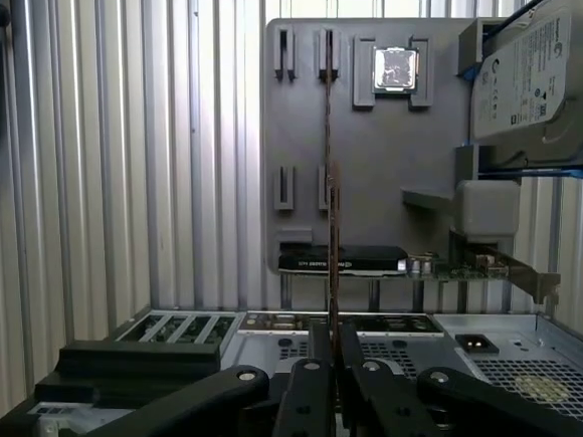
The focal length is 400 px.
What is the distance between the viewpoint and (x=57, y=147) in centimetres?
34.6

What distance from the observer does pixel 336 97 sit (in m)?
0.33

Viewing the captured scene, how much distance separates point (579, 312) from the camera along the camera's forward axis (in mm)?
343

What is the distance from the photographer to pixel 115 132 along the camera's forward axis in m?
0.34

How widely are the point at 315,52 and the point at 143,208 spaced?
197 millimetres

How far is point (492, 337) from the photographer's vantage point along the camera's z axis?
323mm

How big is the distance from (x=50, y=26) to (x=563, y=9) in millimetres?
378

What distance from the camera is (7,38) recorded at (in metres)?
0.34

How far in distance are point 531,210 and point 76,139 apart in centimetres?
39.9

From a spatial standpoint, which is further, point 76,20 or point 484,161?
point 76,20

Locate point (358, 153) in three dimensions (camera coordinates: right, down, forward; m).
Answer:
(0.056, -0.055, 0.331)

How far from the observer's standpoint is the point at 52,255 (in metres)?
0.36

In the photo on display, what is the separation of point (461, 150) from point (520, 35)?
0.306 ft

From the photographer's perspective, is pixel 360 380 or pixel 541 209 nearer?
pixel 360 380

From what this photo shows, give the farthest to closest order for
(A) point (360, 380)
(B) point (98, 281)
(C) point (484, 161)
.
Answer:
(B) point (98, 281) → (C) point (484, 161) → (A) point (360, 380)

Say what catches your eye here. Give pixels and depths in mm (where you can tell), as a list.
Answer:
- ram (331, 170)
- hard drive (534, 78): 234 mm

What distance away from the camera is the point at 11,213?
354 mm

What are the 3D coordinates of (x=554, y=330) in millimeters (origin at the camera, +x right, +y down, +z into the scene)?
(213, 91, 314)
